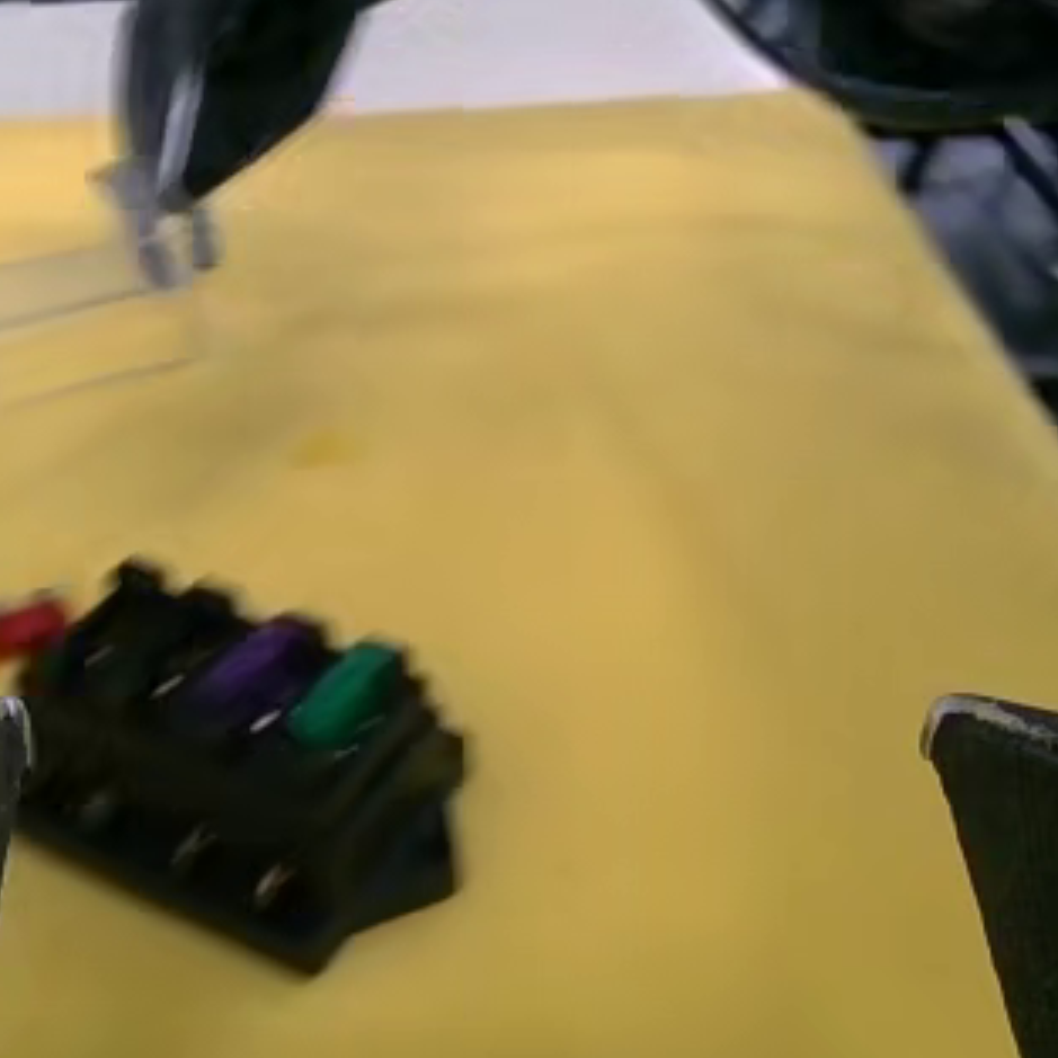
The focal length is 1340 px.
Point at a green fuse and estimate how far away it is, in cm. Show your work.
Position in the image: (353, 694)
Endpoints: (303, 746), (398, 650)
Size in the image = sqrt((398 - 303)**2 + (746 - 650)**2) = 135 px
Real size ~ 1.9 cm
Distance = focal length * real size / size in the image = 1340 * 1.9 / 135 = 18.9 cm
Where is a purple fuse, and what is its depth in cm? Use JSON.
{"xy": [255, 664], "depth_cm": 18.9}
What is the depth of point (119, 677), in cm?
19.3
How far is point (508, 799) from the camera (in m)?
0.206
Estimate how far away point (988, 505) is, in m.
0.262
